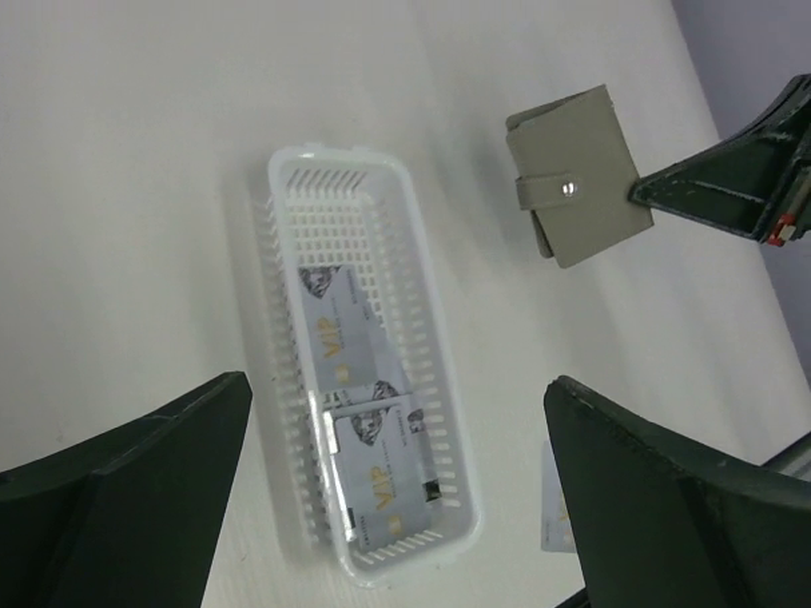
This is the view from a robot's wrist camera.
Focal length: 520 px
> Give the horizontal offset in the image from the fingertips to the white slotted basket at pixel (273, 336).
Approximately 7.8 centimeters left.
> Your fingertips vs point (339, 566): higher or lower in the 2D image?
The fingertips are higher in the 2D image.
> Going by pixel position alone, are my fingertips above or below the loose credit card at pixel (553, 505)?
In the picture, the fingertips are above the loose credit card at pixel (553, 505).
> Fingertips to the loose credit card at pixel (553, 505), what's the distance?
Estimated at 32.8 centimeters.
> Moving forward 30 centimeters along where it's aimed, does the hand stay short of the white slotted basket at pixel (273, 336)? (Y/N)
N
